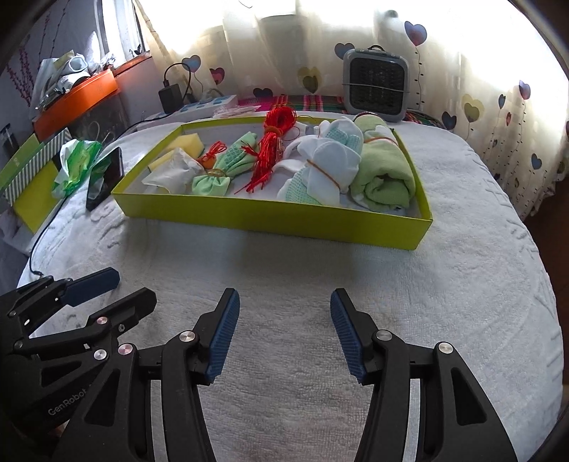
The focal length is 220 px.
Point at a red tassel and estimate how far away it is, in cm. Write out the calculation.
Pixel: (279, 121)
Edges: (259, 146), (282, 154)
Span in the image = sqrt((282 - 259)^2 + (154 - 146)^2) = 24 px
Physical span: about 2.2 cm
Distance = focal length * physical span / span in the image = 220 * 2.2 / 24 = 20.2 cm
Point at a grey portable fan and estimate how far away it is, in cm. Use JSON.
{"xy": [376, 76], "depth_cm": 26.0}
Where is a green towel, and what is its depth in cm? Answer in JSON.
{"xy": [232, 162], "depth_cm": 18.7}
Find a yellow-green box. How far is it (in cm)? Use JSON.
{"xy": [348, 225], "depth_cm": 13.6}
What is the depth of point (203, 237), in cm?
16.8
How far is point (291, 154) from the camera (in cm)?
19.2
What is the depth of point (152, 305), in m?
0.124
